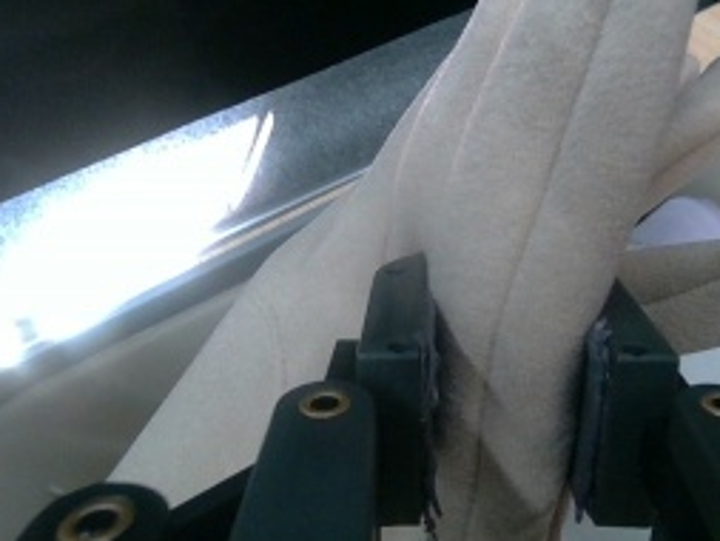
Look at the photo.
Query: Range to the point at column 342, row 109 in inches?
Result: 46.7 in
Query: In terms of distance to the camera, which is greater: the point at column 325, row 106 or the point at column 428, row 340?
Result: the point at column 325, row 106
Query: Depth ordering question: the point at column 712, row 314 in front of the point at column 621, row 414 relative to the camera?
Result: nope
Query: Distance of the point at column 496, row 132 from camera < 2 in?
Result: nope
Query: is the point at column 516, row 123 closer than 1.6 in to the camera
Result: nope
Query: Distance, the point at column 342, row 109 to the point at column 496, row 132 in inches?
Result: 44.7 in
